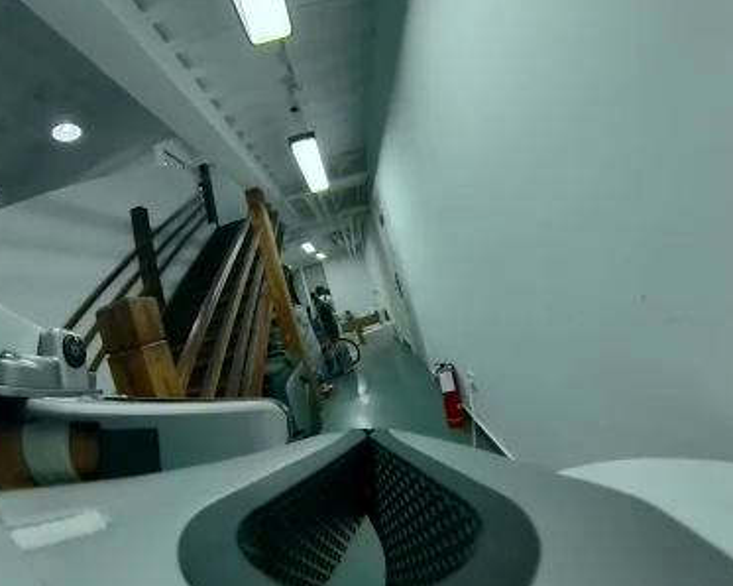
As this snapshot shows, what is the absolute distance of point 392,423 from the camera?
7.226 ft

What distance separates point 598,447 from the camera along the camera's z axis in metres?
0.612

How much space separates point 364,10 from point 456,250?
1372mm

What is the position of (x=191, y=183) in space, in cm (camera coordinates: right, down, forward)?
(-272.6, -168.5, 409.3)

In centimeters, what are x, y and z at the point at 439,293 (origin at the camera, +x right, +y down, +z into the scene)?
(45.7, 0.7, 183.2)

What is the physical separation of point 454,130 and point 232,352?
1575 millimetres

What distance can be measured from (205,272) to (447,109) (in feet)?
11.180

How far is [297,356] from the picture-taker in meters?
2.406

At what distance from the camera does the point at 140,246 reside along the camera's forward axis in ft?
8.863

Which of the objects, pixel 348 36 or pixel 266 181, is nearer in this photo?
pixel 348 36

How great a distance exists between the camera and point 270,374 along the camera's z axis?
6.868 ft

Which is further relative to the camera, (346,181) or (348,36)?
(346,181)

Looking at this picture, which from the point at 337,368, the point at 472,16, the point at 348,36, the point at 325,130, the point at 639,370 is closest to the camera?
the point at 639,370

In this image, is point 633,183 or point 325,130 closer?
point 633,183

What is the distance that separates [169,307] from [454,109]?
3235mm

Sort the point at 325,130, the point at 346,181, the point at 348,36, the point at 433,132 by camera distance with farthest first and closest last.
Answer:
the point at 346,181
the point at 325,130
the point at 348,36
the point at 433,132

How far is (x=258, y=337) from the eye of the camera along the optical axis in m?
2.164

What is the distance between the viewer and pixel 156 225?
3.060 meters

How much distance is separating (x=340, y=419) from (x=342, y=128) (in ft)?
8.456

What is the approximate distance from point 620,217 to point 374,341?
13.266 feet

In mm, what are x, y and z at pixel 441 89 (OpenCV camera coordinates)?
(268, -736, 928)

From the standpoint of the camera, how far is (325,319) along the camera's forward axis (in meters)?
3.743

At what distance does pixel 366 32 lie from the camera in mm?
1375
